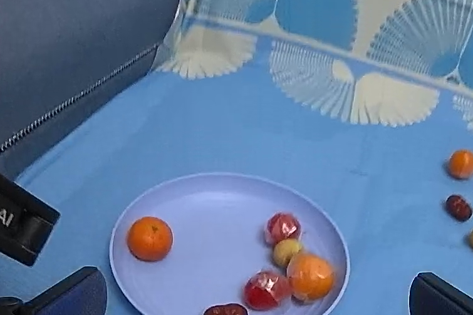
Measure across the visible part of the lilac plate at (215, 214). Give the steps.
Real span ≈ 19.4 cm
Edge pixels: (110, 253), (348, 268)
Apparent span = √((348 − 110)² + (268 − 253)²) = 238 px
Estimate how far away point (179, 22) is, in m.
0.735
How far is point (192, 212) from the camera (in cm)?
43.3
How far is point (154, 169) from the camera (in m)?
0.494
